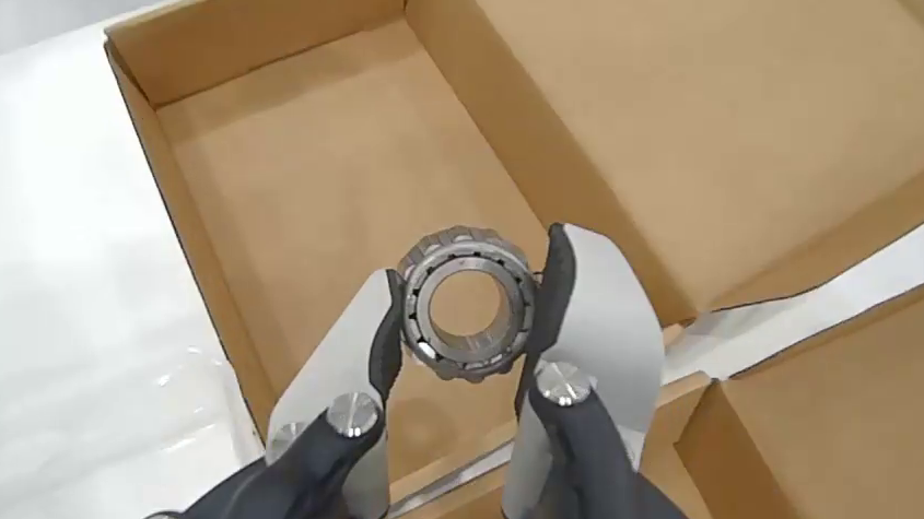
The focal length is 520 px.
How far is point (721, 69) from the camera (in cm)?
28.5
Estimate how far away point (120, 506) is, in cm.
28.1
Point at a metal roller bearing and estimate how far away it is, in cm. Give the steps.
Position in the image: (489, 351)
Edge pixels: (467, 227), (467, 379)
Apparent size = 379 - 227 = 152 px
True size ≈ 3.7 cm
Distance = focal length × true size / apparent size = 520 × 3.7 / 152 = 12.7 cm
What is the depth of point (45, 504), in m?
0.280
